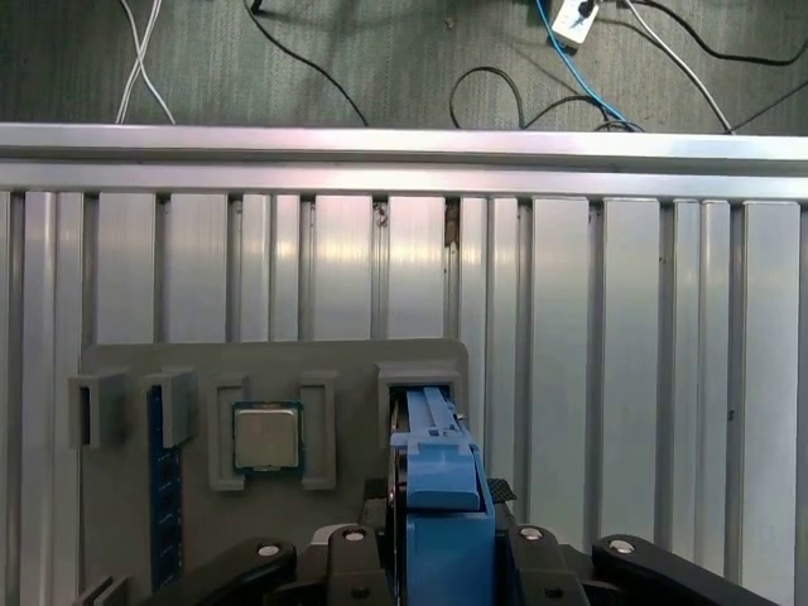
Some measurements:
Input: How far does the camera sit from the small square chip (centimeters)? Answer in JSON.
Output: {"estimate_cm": 25}
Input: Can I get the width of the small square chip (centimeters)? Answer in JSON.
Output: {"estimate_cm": 3}
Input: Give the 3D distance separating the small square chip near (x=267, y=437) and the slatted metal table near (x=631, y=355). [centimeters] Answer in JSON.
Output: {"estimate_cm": 20}
